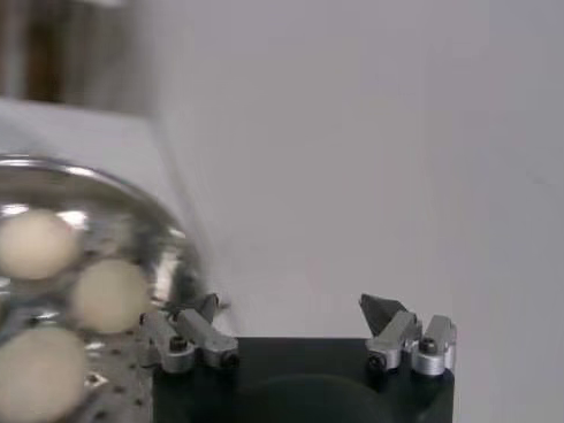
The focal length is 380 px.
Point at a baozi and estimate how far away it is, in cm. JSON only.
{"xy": [32, 244], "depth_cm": 35.9}
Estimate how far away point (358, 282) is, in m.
0.42
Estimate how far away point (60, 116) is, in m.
0.77
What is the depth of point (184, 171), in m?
0.78
